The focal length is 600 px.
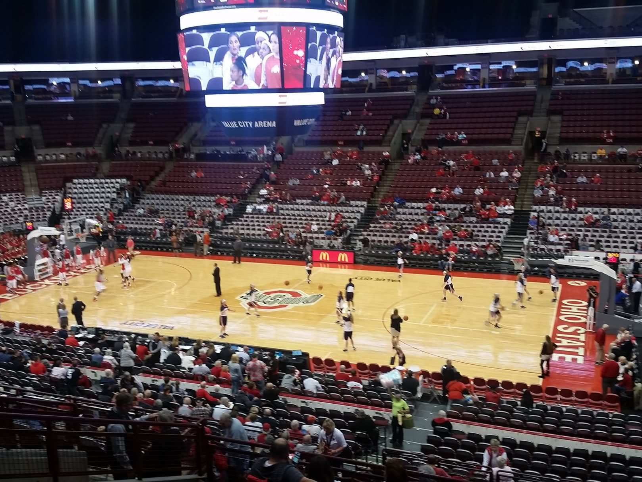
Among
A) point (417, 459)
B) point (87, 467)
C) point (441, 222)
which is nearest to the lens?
point (87, 467)

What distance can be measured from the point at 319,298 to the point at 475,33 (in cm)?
2887

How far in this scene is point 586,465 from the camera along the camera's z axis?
10.2 meters

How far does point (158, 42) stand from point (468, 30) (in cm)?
2344

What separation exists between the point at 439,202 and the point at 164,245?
16.0 meters

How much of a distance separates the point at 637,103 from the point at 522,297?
813 inches

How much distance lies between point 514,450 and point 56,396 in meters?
8.11

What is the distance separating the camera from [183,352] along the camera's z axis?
672 inches

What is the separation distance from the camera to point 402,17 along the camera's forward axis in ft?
150

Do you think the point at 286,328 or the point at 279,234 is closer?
the point at 286,328

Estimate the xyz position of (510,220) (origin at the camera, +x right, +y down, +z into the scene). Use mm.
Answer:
(9721, -1049, 31102)

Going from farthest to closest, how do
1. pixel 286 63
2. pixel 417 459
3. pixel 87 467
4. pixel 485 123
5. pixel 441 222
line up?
pixel 485 123, pixel 441 222, pixel 286 63, pixel 417 459, pixel 87 467

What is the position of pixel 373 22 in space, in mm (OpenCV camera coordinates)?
(3991, -16696, 46203)

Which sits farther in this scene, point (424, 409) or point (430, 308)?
point (430, 308)

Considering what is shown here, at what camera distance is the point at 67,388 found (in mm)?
13011

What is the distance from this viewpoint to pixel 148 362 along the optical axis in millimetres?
16298

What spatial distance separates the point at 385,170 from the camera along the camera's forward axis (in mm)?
37983

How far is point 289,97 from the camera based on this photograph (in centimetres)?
2031

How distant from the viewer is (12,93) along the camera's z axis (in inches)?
1939

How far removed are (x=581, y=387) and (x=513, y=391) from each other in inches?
98.3

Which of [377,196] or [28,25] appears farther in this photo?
[28,25]

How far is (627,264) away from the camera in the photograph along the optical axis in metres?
27.1

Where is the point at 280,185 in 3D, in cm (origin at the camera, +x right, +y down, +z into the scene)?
(-260, -355, 3826)
